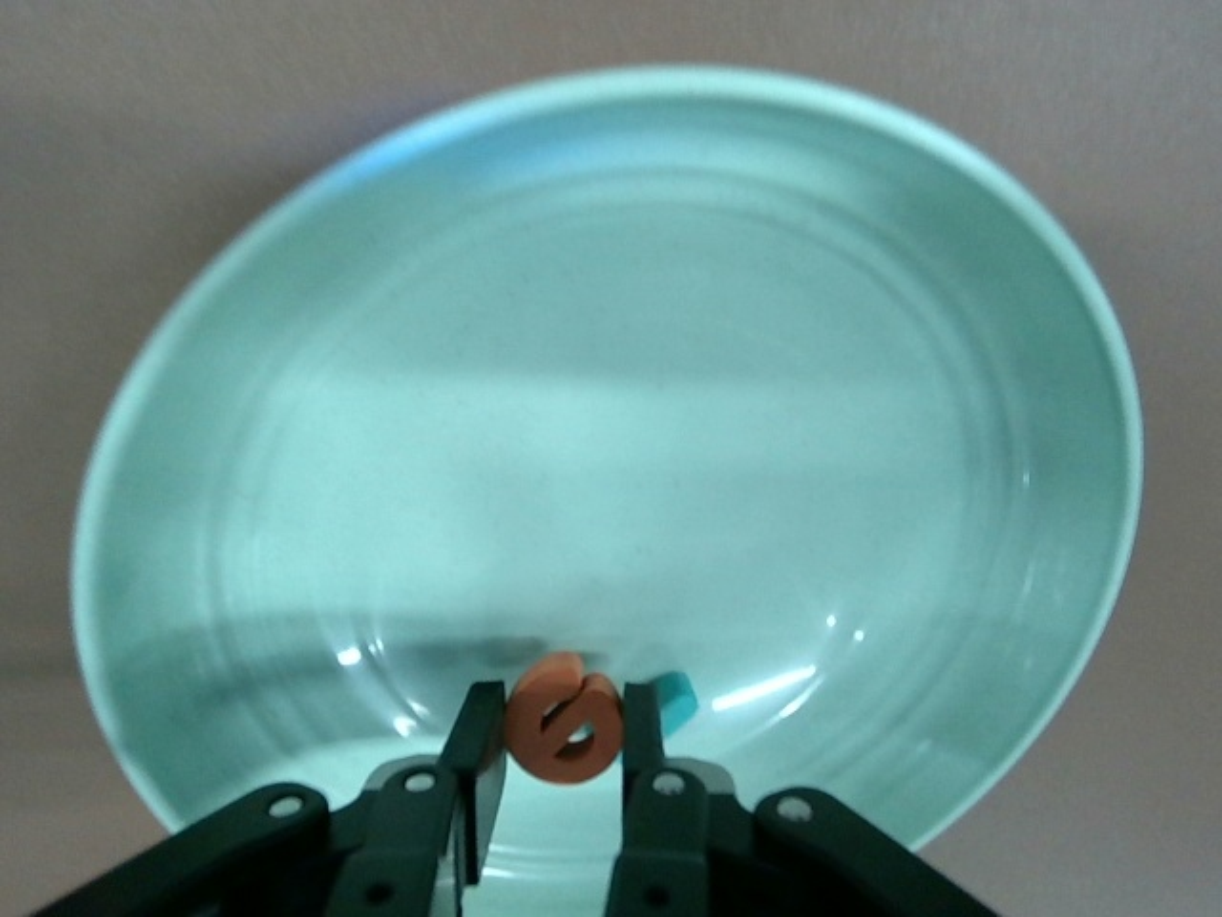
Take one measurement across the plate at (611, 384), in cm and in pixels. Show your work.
Actual size ≈ 18.2 cm
Edges: (100, 441), (1141, 467)
Apparent size = √((1141 - 100)² + (467 - 441)²) = 1041 px
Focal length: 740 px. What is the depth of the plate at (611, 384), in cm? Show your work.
Distance from the camera = focal length · actual size / apparent size = 740 · 18.2 / 1041 = 12.9 cm
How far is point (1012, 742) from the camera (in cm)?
17.4
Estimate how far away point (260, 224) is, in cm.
12.2
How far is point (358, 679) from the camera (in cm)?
15.7
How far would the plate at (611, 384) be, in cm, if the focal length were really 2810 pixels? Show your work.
Distance from the camera = focal length · actual size / apparent size = 2810 · 18.2 / 1041 = 49.1 cm
